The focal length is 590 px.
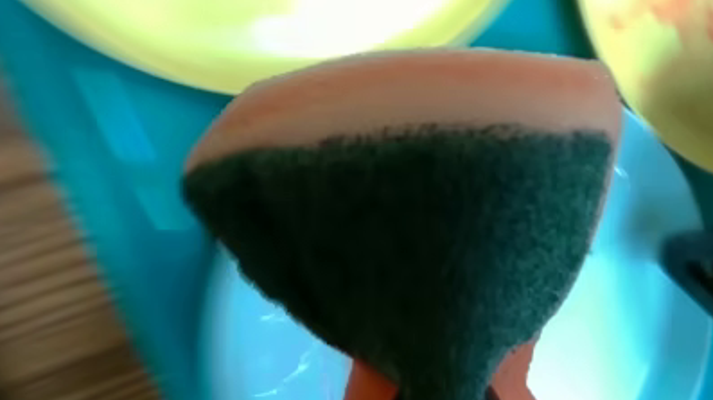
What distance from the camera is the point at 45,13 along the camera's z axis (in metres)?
0.19

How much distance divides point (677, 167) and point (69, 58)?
22.4 cm

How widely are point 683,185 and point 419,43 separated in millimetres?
123

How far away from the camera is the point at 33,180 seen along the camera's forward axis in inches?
8.00

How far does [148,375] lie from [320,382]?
0.192ft

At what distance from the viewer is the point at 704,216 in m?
0.23

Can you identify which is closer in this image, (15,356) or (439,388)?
(439,388)

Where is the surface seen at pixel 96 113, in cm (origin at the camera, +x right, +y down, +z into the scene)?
(-8.1, -2.7, 19.9)

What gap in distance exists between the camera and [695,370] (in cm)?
23.1

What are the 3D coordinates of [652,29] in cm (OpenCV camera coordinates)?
(11.8, -6.8, 21.9)

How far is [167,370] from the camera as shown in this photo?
0.687 ft

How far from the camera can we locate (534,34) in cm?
21.8

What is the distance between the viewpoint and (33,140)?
202 millimetres

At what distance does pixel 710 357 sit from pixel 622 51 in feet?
0.47

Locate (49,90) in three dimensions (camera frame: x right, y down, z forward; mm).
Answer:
(-95, -34, 199)

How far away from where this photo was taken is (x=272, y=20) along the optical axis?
0.664ft

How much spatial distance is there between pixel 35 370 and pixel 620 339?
21.6 centimetres

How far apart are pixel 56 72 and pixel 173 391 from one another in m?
0.11

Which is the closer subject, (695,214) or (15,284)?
(15,284)

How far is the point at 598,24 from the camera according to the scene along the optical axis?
8.26 inches

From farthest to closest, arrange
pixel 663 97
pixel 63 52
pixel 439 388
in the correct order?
pixel 663 97, pixel 63 52, pixel 439 388

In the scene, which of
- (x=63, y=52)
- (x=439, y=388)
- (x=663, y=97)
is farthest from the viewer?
(x=663, y=97)

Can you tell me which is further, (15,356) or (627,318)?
(627,318)
